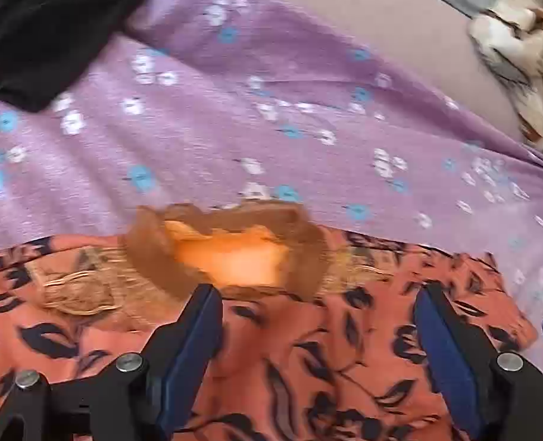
How do the crumpled black garment at [49, 6] and the spot at pixel [516, 170] compare, which is closer to the camera? Answer: The crumpled black garment at [49, 6]
How far is the spot at pixel [119, 145] from where the picture was taken? Answer: 30.5 centimetres
How far is the spot at pixel [222, 207] located from the crumpled black garment at [49, 6]? Answer: 29.6 centimetres
Find which of the spot at pixel [222, 207] and the spot at pixel [486, 70] lies farther from the camera. Answer: The spot at pixel [486, 70]
Which is nearest the camera out of the spot at pixel [325, 60] and the spot at pixel [18, 71]? Answer: The spot at pixel [18, 71]
Distance of the spot at pixel [281, 98] from the lens? Answer: 43.0 centimetres
